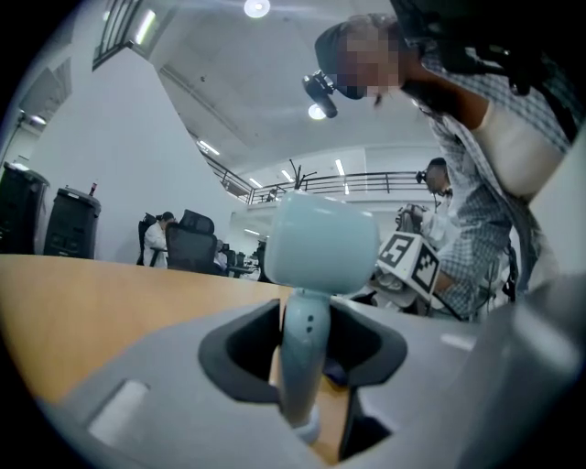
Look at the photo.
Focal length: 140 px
Input: The spot at pixel (393, 161): more than 7 meters from the lens or not? Write 1 for yes and 0 for no.
Output: 0
Input: Any idea how far the spot at pixel (194, 241) is from the spot at pixel (289, 143)?
Output: 4.54 meters.
Input: Tell me the distance between the camera and the spot at pixel (276, 125).
Output: 3.75 meters.
Input: the depth at the spot at pixel (210, 180)?
Output: 2.28 meters.
Input: Let me know the depth of the spot at pixel (289, 143).
Output: 4.23 meters.
Input: Determine whether the spot at pixel (317, 116) or the spot at pixel (243, 123) is closer to the camera.
Output: The spot at pixel (317, 116).
